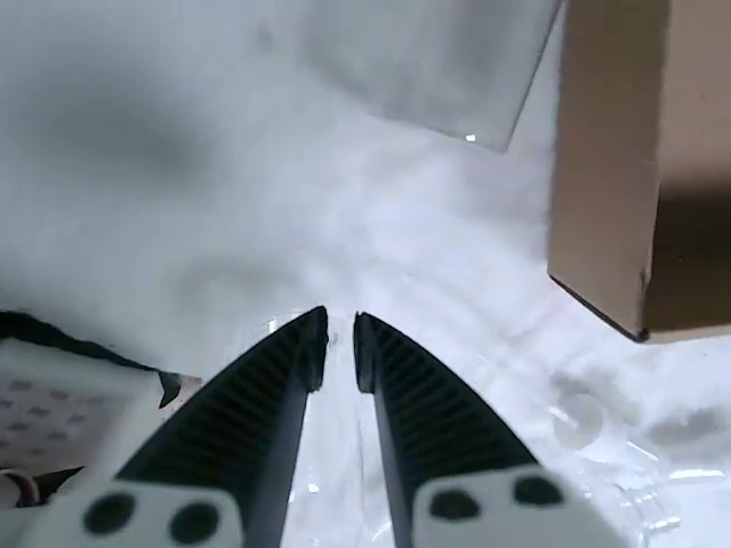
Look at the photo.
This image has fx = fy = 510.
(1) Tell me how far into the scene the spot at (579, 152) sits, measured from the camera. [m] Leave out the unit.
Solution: 0.182
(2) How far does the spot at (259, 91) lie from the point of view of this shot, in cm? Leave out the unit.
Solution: 17.5
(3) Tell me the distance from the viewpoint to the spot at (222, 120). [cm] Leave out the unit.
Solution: 17.5
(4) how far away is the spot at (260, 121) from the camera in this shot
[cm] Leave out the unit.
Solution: 17.8
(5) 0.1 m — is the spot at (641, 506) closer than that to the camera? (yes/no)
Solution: no
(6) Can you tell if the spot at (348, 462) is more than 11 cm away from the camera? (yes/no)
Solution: yes
